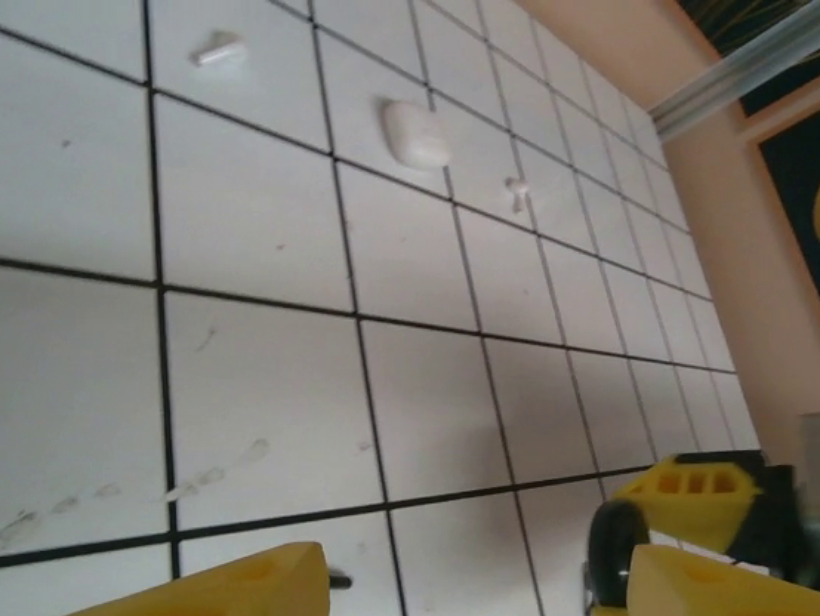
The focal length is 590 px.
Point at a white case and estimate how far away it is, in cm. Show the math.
Pixel: (416, 134)
Endpoints: (402, 100), (426, 169)
Apparent size = sqrt((426 - 402)^2 + (169 - 100)^2) = 73 px
Physical size ≈ 4.6 cm
Distance = focal length * physical size / apparent size = 590 * 4.6 / 73 = 37.2 cm
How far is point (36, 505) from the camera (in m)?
0.185
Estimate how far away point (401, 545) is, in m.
0.283
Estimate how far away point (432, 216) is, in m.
0.389
